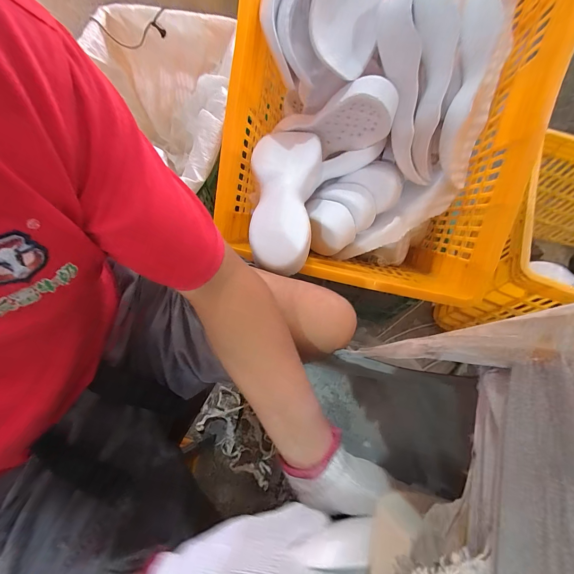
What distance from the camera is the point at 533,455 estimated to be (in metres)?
0.10

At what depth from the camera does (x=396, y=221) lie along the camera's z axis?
1.979 ft

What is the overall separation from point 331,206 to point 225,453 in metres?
0.80

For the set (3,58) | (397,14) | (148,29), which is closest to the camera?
(3,58)

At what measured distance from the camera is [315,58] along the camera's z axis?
48.8 centimetres

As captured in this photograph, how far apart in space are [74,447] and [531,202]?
3.205ft

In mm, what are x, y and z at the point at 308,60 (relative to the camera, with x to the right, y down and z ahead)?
(37, -383, 503)

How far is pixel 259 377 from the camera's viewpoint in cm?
31.8

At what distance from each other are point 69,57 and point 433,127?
525 millimetres

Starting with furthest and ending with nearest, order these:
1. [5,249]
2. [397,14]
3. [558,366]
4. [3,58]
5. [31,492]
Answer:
[397,14], [31,492], [5,249], [3,58], [558,366]

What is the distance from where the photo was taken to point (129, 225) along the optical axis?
23.7 cm

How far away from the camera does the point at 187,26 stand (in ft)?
3.16

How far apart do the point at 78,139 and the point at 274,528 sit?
32.5 cm

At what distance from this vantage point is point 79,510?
1.153 feet

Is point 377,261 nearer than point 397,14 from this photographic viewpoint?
No

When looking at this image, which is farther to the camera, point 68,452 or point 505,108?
point 505,108

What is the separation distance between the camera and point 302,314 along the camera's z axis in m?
0.38

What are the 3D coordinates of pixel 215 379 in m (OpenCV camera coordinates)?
(-0.103, 0.134, 0.430)

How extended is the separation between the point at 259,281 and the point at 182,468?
13.80 inches

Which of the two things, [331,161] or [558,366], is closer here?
[558,366]

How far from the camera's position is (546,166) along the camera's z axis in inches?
35.73

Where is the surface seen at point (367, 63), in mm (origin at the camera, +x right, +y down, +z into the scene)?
(139, -387, 515)

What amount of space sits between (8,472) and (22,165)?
37.6 cm
